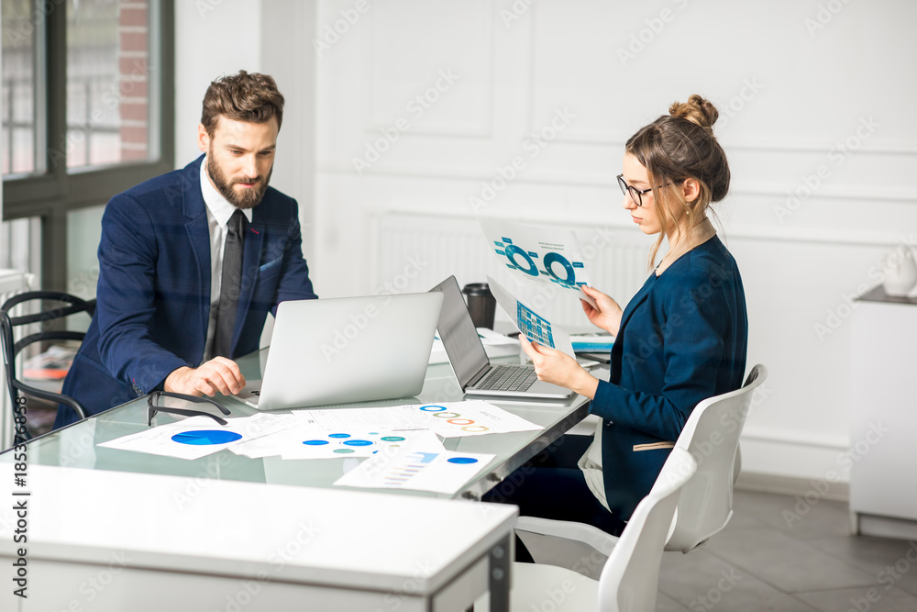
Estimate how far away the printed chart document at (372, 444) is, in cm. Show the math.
Endpoints: (283, 447), (440, 442)
True size ≈ 32.4 cm
Size in pixels = √((440 - 283)² + (447 - 442)²) = 157 px
Focal length ≈ 2180 px
Depth = focal length · true size / size in pixels = 2180 · 32.4 / 157 = 449.9 cm
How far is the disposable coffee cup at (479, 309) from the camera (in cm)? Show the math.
Endpoints: (477, 282), (491, 329)
True size ≈ 12.1 cm
Size in pixels = √((491 - 477)² + (329 - 282)²) = 49 px
Depth = focal length · true size / size in pixels = 2180 · 12.1 / 49 = 538.3 cm
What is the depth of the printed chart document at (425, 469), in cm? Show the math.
Endpoints: (334, 485), (495, 455)
True size ≈ 32.6 cm
Size in pixels = √((495 - 334)² + (485 - 455)²) = 164 px
Depth = focal length · true size / size in pixels = 2180 · 32.6 / 164 = 433.3 cm
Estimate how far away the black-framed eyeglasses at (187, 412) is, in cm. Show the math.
Endpoints: (148, 411), (230, 411)
True size ≈ 17.5 cm
Size in pixels = 230 - 148 = 82 px
Depth = focal length · true size / size in pixels = 2180 · 17.5 / 82 = 465.2 cm
